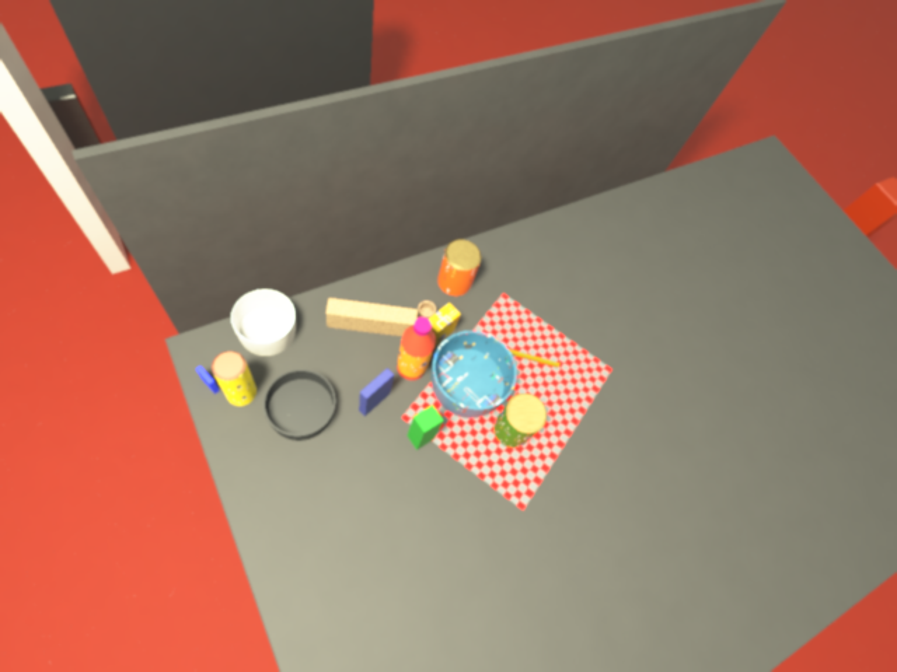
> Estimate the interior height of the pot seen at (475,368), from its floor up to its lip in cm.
About 6.6 cm.
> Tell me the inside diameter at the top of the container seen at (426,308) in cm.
About 3.0 cm.
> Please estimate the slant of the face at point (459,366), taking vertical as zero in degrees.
About 90 degrees.
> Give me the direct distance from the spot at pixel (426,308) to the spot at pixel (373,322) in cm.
About 13.3 cm.
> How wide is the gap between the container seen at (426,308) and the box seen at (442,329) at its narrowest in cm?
About 1.8 cm.
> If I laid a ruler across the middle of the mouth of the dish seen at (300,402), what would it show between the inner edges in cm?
About 12.0 cm.
